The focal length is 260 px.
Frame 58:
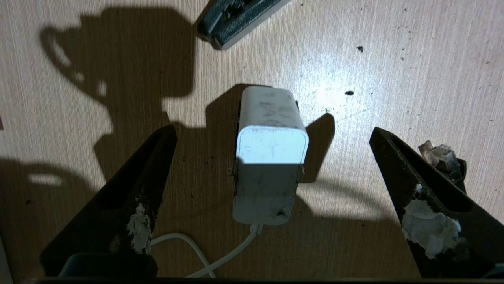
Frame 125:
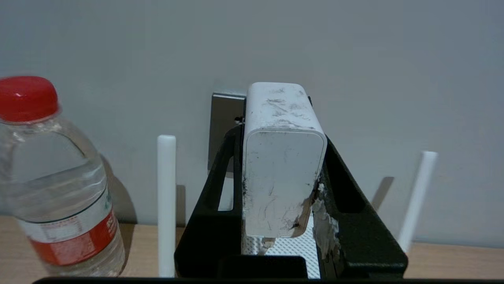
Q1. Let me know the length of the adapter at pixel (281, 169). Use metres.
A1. about 0.070 meters

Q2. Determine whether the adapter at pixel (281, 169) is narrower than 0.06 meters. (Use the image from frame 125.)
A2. yes

